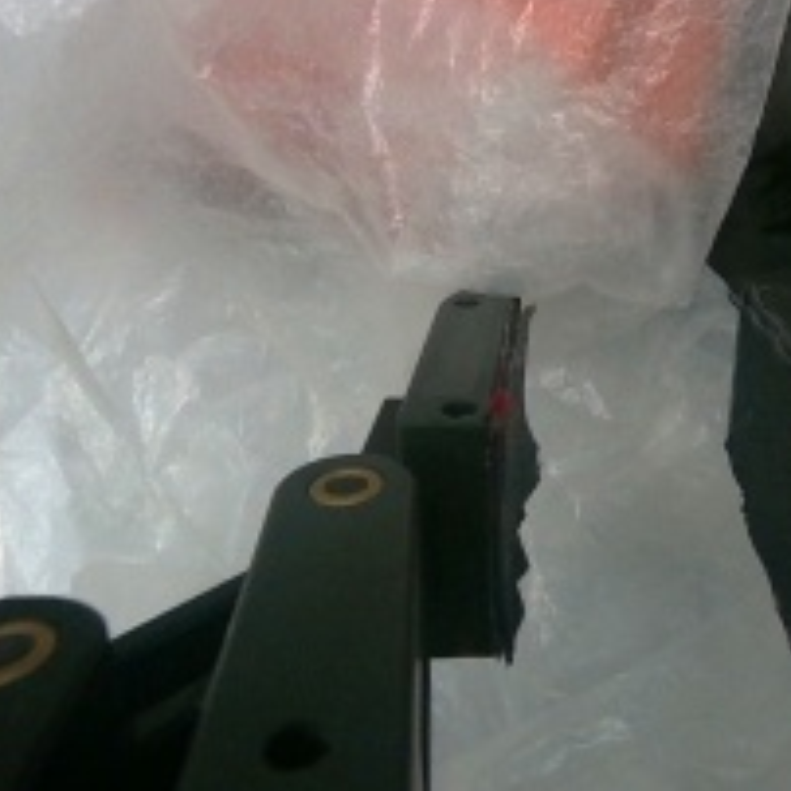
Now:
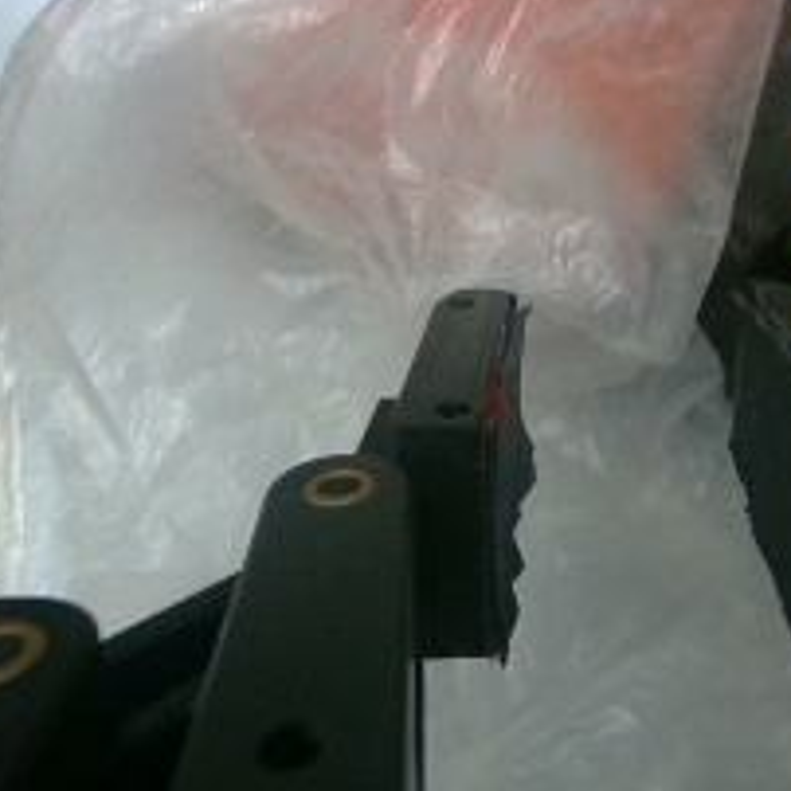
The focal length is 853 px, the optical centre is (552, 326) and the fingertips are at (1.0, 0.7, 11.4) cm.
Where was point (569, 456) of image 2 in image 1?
[572, 401]
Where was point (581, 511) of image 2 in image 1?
[586, 456]
